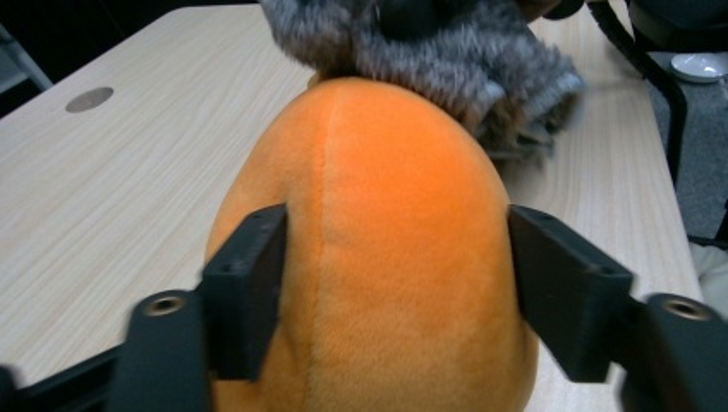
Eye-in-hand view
In this image, the depth of the plush seen at (395, 213) is roughly 8 centimetres.
The distance from the camera to the point at (455, 232) comes out to 8 centimetres.
The z-distance from the camera to the point at (588, 236) is 20 centimetres.
The direct distance between the plush seen at (395, 213) and the point at (588, 236) works out to 16 centimetres.
The point at (151, 277) lies at roughly 22 centimetres from the camera.
